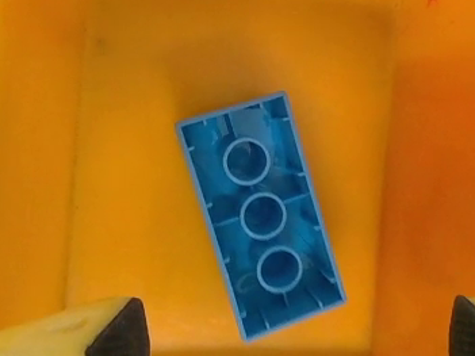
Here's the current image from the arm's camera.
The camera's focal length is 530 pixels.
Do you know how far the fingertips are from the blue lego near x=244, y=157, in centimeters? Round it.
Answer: I estimate 6 centimeters.
